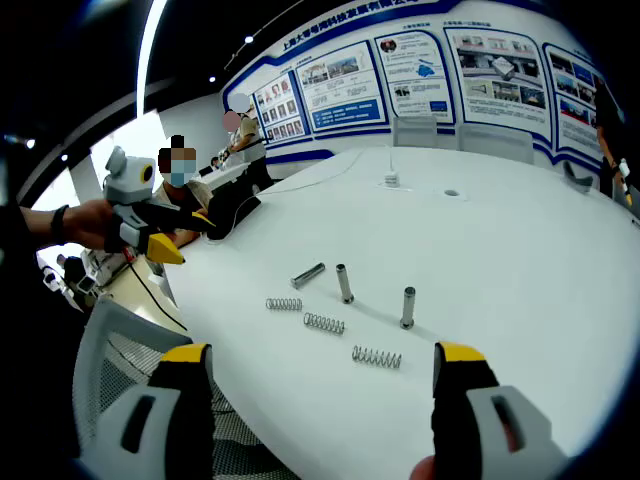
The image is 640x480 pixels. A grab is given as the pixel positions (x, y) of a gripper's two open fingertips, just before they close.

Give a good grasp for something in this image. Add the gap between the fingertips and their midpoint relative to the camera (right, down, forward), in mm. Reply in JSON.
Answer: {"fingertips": [[371, 372], [380, 344]], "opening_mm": 33, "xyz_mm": [54, 115, 193]}

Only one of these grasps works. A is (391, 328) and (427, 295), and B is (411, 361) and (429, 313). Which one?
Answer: A

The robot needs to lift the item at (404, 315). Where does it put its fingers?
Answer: [[387, 322], [426, 296]]

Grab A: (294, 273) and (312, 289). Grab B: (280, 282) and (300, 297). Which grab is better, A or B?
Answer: A

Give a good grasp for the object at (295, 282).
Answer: [[286, 289], [331, 263]]

